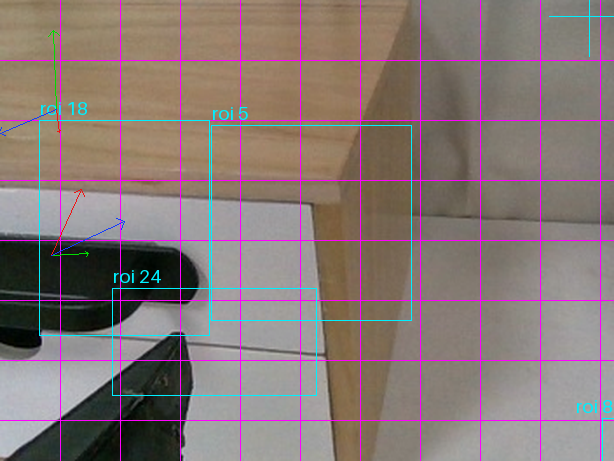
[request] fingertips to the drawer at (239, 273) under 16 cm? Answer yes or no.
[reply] No
